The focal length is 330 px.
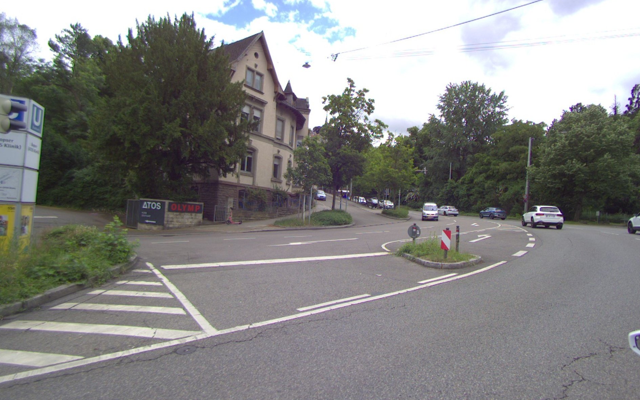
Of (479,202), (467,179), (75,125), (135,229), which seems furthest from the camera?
(467,179)

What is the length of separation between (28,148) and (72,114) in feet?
110

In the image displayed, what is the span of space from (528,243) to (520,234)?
4.37m

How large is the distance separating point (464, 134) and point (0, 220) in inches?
2847

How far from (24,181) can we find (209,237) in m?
7.82

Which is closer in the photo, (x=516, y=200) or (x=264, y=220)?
(x=264, y=220)

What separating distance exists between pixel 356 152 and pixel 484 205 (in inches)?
1389

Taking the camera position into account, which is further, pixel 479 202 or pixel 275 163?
pixel 479 202

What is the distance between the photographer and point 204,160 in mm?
25520

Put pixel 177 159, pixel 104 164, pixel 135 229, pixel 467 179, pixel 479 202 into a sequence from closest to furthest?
pixel 135 229 < pixel 177 159 < pixel 104 164 < pixel 479 202 < pixel 467 179

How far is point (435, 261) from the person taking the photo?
8422 mm

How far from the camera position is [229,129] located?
2317 cm

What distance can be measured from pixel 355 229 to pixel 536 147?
41.8m

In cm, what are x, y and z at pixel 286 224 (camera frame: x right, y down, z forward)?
(-225, 157, 2253)

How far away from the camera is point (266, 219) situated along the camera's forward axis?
25761mm

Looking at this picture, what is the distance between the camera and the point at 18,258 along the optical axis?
552 centimetres

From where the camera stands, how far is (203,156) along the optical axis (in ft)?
78.2

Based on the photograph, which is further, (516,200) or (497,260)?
(516,200)

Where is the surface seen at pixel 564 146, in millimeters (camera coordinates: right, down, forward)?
(28958, -6083, 39280)

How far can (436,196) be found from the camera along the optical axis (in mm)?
67149

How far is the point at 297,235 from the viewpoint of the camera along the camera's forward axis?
15.8 metres

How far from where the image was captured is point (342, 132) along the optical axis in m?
29.8

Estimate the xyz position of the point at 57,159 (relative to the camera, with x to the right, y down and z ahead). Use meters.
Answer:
(-22.80, -3.36, 29.07)
